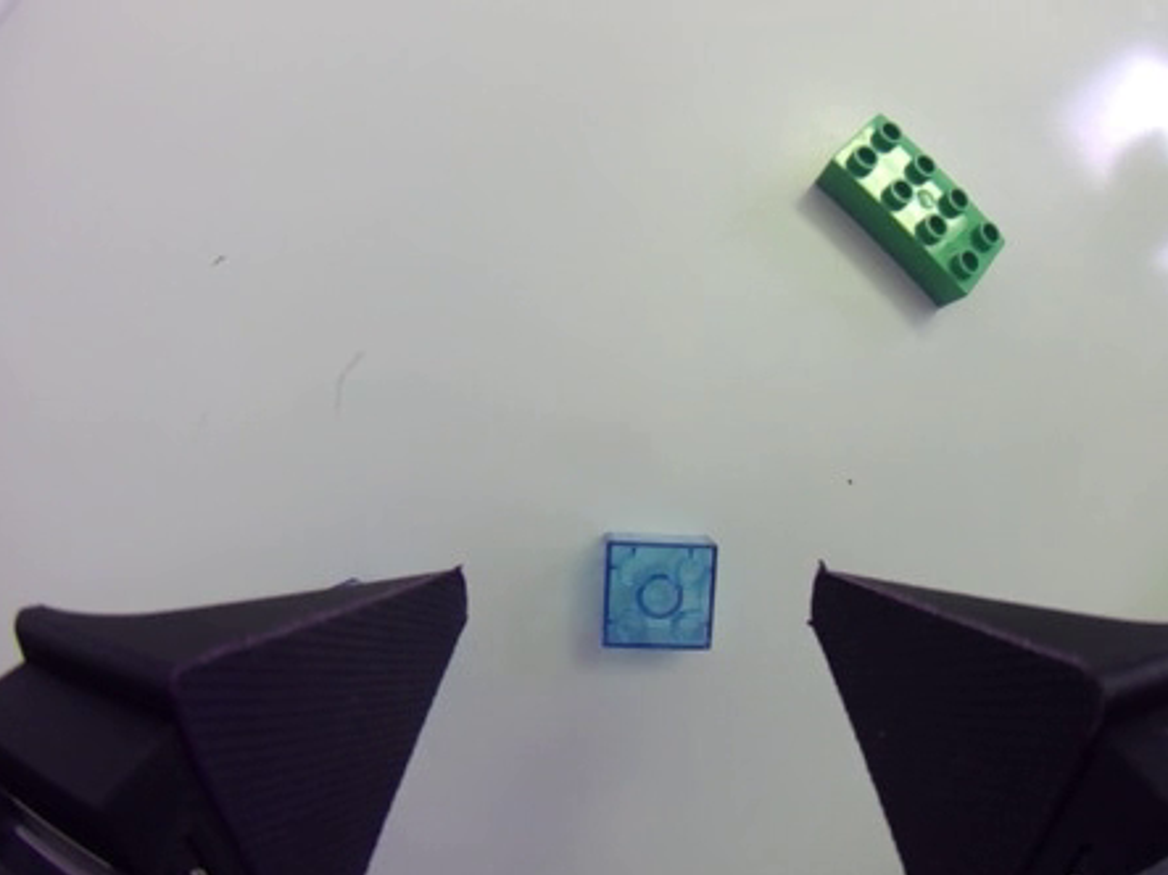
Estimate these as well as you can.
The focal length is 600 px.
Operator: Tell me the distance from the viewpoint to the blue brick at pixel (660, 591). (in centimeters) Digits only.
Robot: 16.2
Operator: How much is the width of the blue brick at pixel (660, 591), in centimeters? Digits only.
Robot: 3.0
